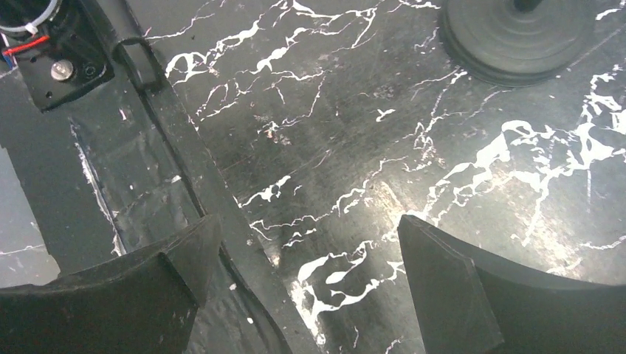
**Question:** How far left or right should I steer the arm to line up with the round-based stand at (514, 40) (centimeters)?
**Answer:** right by 15.6

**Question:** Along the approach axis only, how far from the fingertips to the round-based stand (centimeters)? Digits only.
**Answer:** 15.2

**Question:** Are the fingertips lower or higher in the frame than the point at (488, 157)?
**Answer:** lower

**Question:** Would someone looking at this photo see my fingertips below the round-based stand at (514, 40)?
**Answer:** yes

